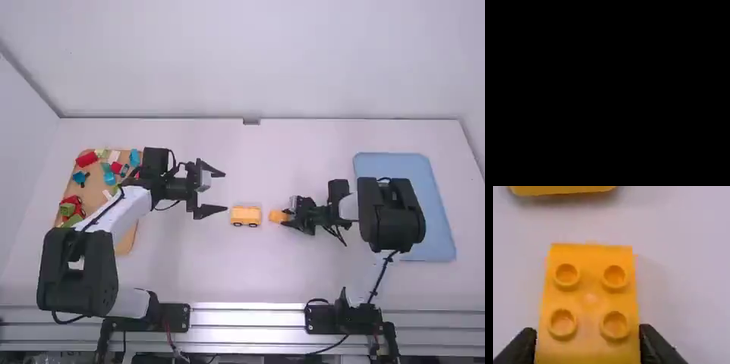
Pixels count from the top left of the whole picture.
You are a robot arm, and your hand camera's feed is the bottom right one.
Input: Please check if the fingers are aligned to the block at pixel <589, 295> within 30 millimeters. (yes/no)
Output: Yes
